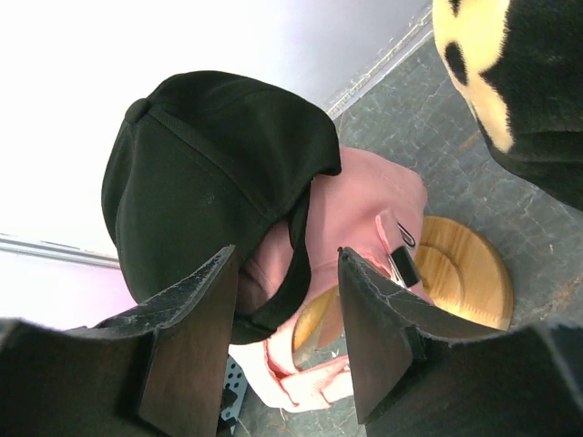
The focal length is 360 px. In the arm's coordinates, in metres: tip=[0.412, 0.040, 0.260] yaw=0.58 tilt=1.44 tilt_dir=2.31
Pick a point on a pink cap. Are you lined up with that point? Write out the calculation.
Pink cap: at (365, 208)
Where the gripper would land, going straight down: (514, 327)
Gap right in the picture ≈ 0.004 m
Gap up in the picture ≈ 0.041 m
Picture right, in the arm's axes = (cos(yaw), sin(yaw)) = (cos(0.58), sin(0.58)) = (0.836, 0.548)
Picture up, in the arm's axes = (-sin(yaw), cos(yaw)) = (-0.548, 0.836)
Move = gap right × picture right + gap up × picture up = 0.004 × (0.836, 0.548) + 0.041 × (-0.548, 0.836) = (-0.019, 0.036) m
Target = tip + move = (0.412, 0.040) + (-0.019, 0.036) = (0.393, 0.076) m
Distance to move = √((-0.019)² + 0.036²) = 0.041 m
Lined up (within 0.02 m)? 0.041 ≥ 0.02, so no
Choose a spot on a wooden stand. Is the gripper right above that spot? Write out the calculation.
Wooden stand: at (466, 281)
Where the gripper would land, going straight down: (514, 327)
Gap right in the picture ≈ -0.019 m
Gap up in the picture ≈ 0.039 m
Picture right, in the arm's axes = (cos(yaw), sin(yaw)) = (cos(0.58), sin(0.58)) = (0.836, 0.548)
Picture up, in the arm's axes = (-sin(yaw), cos(yaw)) = (-0.548, 0.836)
Move = gap right × picture right + gap up × picture up = -0.019 × (0.836, 0.548) + 0.039 × (-0.548, 0.836) = (-0.037, 0.022) m
Target = tip + move = (0.412, 0.040) + (-0.037, 0.022) = (0.375, 0.062) m
Distance to move = √((-0.037)² + 0.022²) = 0.043 m
Lined up (within 0.02 m)? 0.043 ≥ 0.02, so no
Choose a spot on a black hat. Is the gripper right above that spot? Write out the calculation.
Black hat: at (217, 157)
Where the gripper would land, going straight down: (514, 327)
Gap right in the picture ≈ -0.028 m
Gap up in the picture ≈ 0.059 m
Picture right, in the arm's axes = (cos(yaw), sin(yaw)) = (cos(0.58), sin(0.58)) = (0.836, 0.548)
Picture up, in the arm's axes = (-sin(yaw), cos(yaw)) = (-0.548, 0.836)
Move = gap right × picture right + gap up × picture up = -0.028 × (0.836, 0.548) + 0.059 × (-0.548, 0.836) = (-0.056, 0.034) m
Target = tip + move = (0.412, 0.040) + (-0.056, 0.034) = (0.356, 0.074) m
Distance to move = √((-0.056)² + 0.034²) = 0.066 m
Lined up (within 0.02 m)? 0.066 ≥ 0.02, so no
